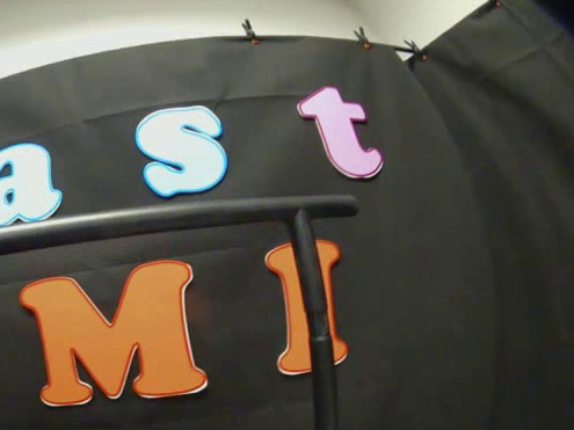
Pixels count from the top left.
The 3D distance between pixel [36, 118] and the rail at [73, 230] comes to 889 mm.
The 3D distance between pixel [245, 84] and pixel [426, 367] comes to 992 mm.
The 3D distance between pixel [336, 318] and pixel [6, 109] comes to 1106 mm.
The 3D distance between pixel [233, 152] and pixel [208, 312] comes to 446 mm.
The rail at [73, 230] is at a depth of 194 mm.
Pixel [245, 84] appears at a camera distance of 1004 mm.
